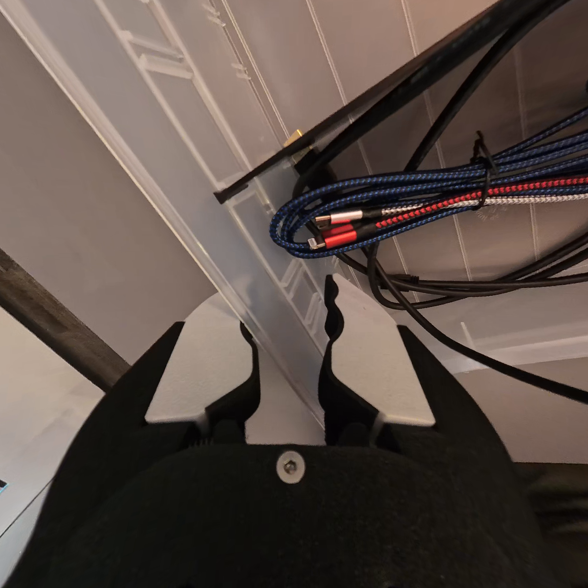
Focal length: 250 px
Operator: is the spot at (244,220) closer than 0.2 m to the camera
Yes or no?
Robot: Yes.
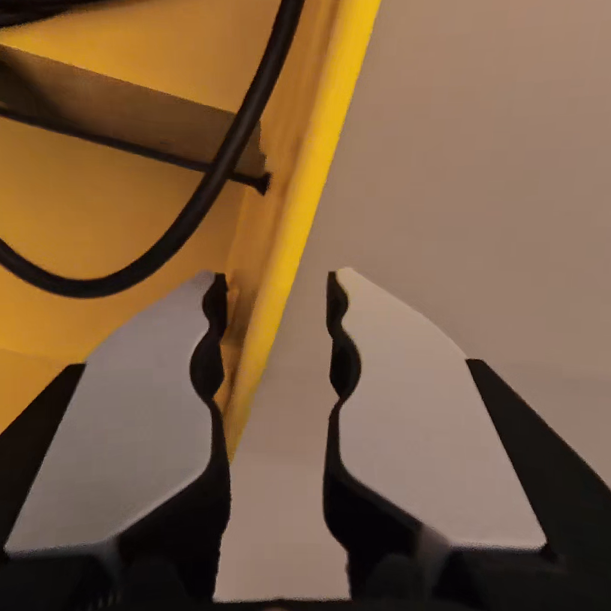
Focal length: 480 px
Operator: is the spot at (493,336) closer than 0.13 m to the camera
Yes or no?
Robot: No.
